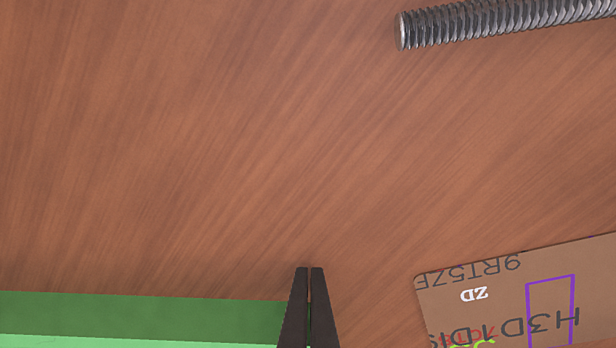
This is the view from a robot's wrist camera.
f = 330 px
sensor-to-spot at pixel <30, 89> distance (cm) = 8.4
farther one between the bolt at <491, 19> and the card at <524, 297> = card
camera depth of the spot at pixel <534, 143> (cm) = 8.7
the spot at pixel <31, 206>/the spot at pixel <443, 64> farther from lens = spot at pixel <31, 206>
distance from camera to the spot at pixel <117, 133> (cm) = 8.9
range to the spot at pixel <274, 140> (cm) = 8.9
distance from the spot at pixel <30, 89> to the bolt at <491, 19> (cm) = 10.9
